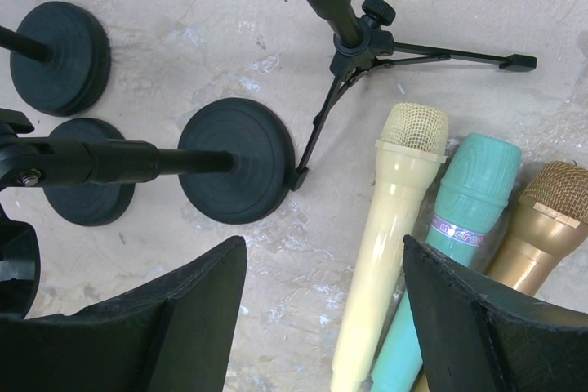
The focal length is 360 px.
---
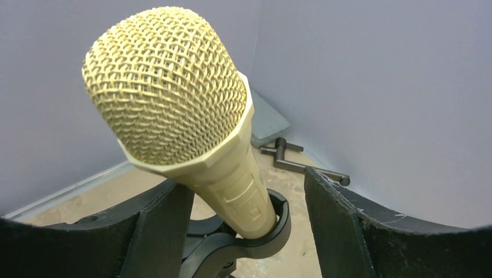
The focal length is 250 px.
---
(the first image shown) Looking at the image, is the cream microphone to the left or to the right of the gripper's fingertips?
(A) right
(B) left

(A)

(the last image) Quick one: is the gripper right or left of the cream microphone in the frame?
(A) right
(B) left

(A)

